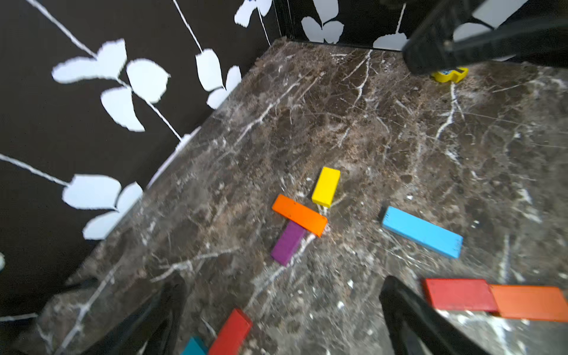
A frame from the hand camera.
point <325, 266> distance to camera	0.285m.
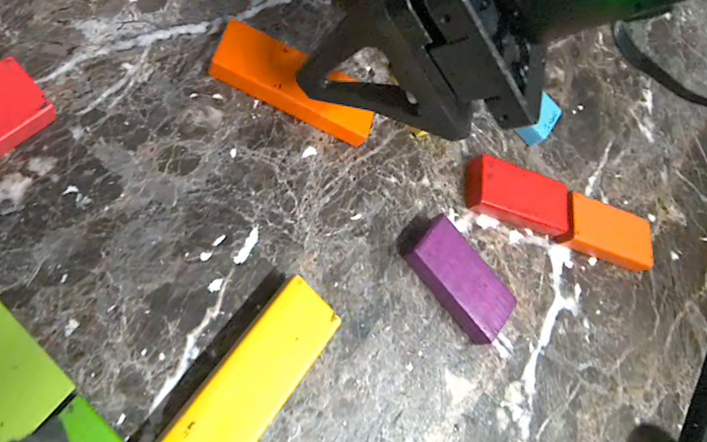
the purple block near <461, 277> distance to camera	0.296m.
